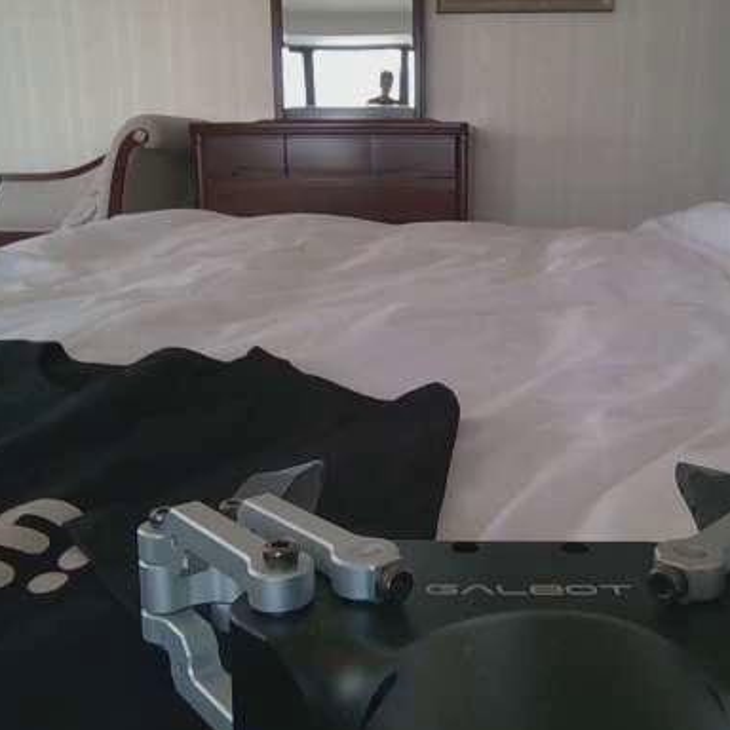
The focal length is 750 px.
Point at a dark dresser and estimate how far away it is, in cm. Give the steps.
Location: (396, 172)
Endpoints: (196, 170), (466, 170)
Size in pixels = 466 - 196 = 270 px
Actual size ≈ 112.6 cm
Depth = focal length × actual size / size in pixels = 750 × 112.6 / 270 = 312.8 cm
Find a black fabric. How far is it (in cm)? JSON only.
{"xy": [0, 424], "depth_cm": 41.4}
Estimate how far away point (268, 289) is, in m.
0.81
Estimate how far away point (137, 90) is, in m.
3.50
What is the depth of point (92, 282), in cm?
84.4
